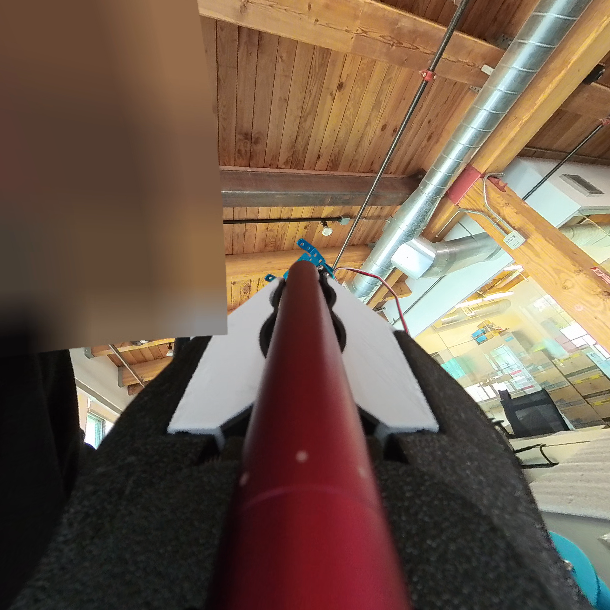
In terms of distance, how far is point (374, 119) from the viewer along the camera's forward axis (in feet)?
7.534

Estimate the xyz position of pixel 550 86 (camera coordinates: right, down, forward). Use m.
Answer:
(1.796, -1.596, 1.872)

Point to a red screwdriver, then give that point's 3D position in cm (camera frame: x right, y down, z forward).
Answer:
(307,429), at (0.0, 2.3, 4.8)

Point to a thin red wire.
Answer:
[398, 307]

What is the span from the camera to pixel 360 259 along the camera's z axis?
3615 mm

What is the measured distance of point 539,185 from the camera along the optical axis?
3111mm

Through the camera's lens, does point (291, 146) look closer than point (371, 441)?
No

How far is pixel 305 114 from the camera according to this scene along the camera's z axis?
2059 mm

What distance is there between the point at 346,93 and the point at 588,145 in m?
4.299

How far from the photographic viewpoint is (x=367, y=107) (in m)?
2.190

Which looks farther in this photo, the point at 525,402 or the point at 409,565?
the point at 525,402

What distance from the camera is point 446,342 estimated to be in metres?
4.800

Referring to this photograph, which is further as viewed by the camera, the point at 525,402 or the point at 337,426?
the point at 525,402

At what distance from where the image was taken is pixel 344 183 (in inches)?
98.59

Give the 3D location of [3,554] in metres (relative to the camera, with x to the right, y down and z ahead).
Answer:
(-0.195, 0.161, 0.165)

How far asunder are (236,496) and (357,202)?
9.154 ft

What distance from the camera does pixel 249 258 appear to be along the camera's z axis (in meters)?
3.111

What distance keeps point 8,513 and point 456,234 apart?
402.7 cm

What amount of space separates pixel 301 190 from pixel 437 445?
242.1cm
